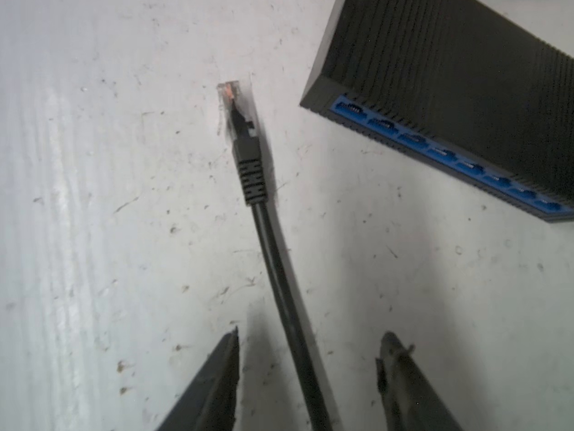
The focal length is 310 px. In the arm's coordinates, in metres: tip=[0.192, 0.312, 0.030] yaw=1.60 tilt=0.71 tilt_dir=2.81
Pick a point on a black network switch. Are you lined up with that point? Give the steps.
Black network switch: pixel (466, 84)
Where the gripper would land if lowered straight down: (291, 329)
Offset right in the image ≈ 0.067 m
Offset up in the image ≈ 0.087 m
Image right, in the arm's axes = (cos(yaw), sin(yaw)) = (cos(1.60), sin(1.60)) = (-0.029, 1.000)
Image up, in the arm's axes = (-sin(yaw), cos(yaw)) = (-1.000, -0.029)
Move = offset right * image right + offset up * image up = 0.067 * (-0.029, 1.000) + 0.087 * (-1.000, -0.029) = (-0.089, 0.064) m
Target = tip + move = (0.192, 0.312) + (-0.089, 0.064) = (0.103, 0.376) m
Length of the move = sqrt((-0.089)^2 + 0.064^2) = 0.110 m
Lined up (within 0.02 m)? 0.110 >= 0.02, so no
